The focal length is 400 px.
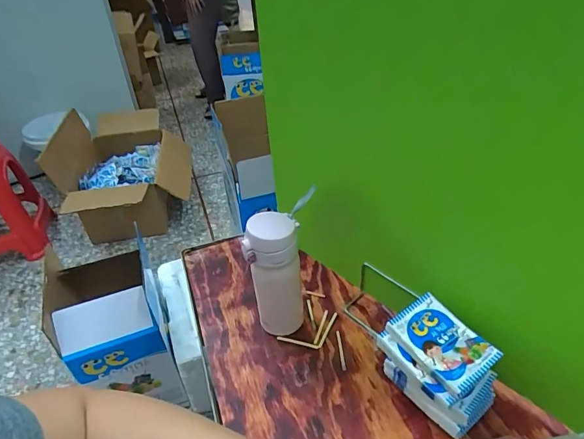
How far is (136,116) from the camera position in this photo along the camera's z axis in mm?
2266

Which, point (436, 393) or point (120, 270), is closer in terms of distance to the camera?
point (436, 393)

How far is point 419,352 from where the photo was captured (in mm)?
451

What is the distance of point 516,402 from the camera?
1.671 feet

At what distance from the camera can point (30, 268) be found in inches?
65.10

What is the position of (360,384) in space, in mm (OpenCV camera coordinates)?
(92, 222, 535)

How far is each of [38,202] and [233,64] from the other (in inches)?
48.30

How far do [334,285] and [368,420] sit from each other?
22.3 centimetres

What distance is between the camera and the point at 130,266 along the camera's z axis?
1025 mm

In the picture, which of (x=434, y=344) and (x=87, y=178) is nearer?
(x=434, y=344)

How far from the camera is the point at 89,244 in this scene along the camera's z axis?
1.782 m

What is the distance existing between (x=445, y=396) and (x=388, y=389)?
0.111m

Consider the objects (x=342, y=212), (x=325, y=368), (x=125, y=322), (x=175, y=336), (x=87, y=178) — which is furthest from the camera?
(x=87, y=178)

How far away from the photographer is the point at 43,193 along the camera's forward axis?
2.127 meters

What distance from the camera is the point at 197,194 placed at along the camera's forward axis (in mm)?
1998

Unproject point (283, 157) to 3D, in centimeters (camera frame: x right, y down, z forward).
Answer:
(-2.2, -16.3, 104.5)

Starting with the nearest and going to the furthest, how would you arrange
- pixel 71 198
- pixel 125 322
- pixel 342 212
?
pixel 125 322 < pixel 342 212 < pixel 71 198

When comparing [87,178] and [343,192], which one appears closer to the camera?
[343,192]

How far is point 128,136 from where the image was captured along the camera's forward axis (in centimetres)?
204.1

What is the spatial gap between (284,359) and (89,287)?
0.699 m

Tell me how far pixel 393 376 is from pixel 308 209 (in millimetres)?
754

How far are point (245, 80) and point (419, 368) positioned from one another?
80.91 inches

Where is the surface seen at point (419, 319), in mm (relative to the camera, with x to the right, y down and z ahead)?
(153, 119, 478)
